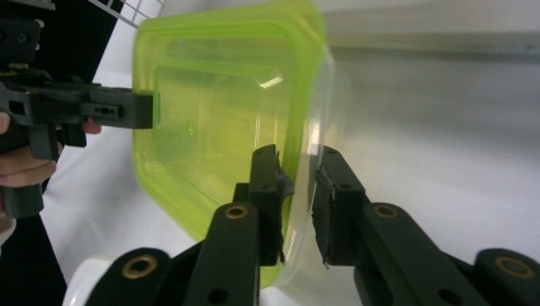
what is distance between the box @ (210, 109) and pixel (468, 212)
Around 14.6 cm, point to point.
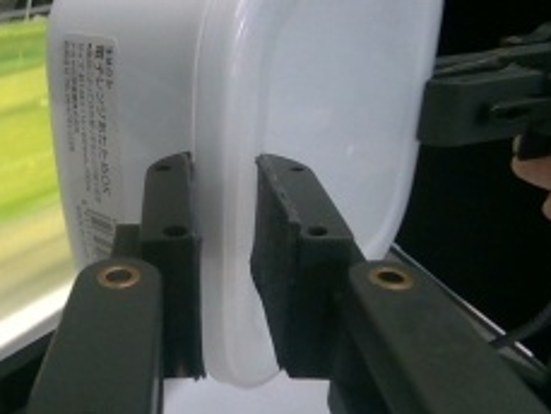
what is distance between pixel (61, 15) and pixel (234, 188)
Around 9.1 cm, point to point.
